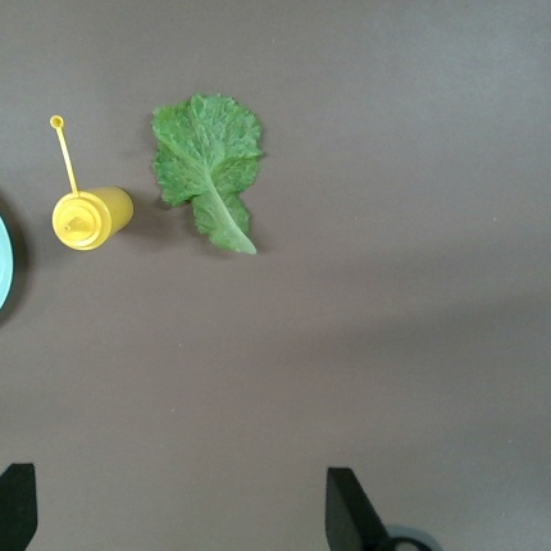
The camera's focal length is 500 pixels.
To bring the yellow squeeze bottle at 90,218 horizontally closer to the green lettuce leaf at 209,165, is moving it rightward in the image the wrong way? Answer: No
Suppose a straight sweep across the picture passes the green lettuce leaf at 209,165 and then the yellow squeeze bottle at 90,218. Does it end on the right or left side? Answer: Left
